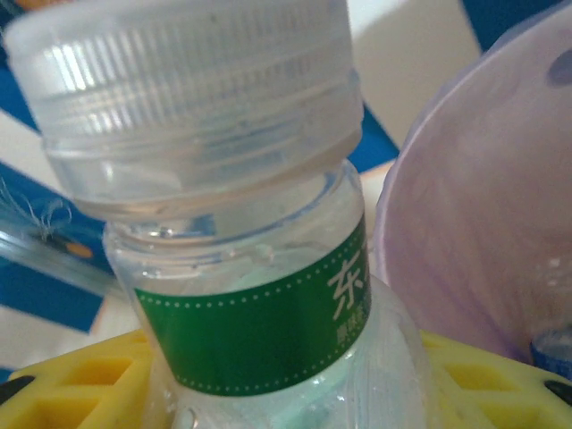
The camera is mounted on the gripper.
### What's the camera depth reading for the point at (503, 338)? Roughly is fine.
About 30 cm

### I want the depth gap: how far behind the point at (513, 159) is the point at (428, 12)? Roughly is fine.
About 6 cm

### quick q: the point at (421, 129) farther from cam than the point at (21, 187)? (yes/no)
No

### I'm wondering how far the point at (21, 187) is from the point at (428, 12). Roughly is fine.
About 70 cm

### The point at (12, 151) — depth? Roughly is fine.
About 56 cm

